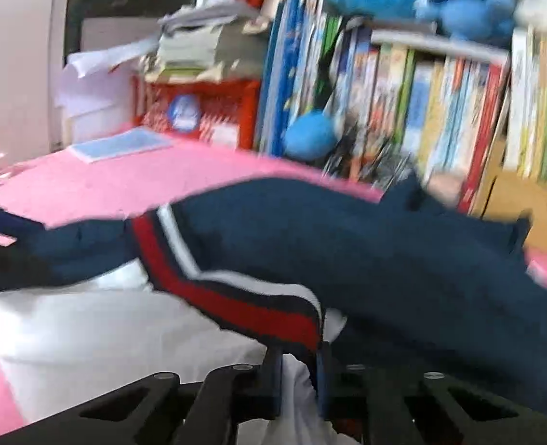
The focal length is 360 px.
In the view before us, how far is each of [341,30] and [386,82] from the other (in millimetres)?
104

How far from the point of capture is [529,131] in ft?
1.300

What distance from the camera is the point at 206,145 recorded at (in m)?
0.620

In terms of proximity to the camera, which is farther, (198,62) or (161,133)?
(161,133)

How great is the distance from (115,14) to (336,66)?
534 mm

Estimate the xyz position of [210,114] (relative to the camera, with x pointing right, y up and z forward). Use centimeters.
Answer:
(-11.4, 19.6, 62.5)

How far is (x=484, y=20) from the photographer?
0.371 meters

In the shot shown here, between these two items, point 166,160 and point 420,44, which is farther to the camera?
point 166,160

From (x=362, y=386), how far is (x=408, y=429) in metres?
0.023

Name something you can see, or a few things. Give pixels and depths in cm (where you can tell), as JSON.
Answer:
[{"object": "navy sweater", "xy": [389, 261]}, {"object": "bookshelf", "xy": [461, 92], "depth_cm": 42.0}]

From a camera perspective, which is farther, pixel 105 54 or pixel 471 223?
pixel 105 54

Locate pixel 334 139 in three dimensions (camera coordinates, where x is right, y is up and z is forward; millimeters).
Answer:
(88, 123, 518)

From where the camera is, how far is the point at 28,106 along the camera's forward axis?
56.8 cm

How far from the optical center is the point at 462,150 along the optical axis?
1.428ft

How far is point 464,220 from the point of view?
1.147 ft

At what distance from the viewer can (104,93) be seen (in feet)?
2.279

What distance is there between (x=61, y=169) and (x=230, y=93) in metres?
0.305

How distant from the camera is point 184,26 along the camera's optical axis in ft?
1.953
